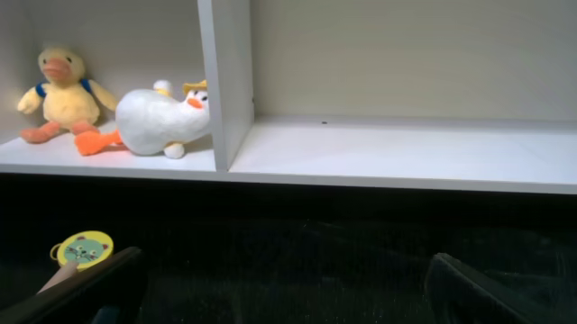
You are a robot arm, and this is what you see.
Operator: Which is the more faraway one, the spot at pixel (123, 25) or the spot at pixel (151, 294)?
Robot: the spot at pixel (123, 25)
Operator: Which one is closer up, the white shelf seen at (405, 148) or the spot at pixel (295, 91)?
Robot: the white shelf seen at (405, 148)
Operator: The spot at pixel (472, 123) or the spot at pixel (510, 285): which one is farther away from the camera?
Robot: the spot at pixel (472, 123)
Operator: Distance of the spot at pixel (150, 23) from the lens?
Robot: ~39.6 cm
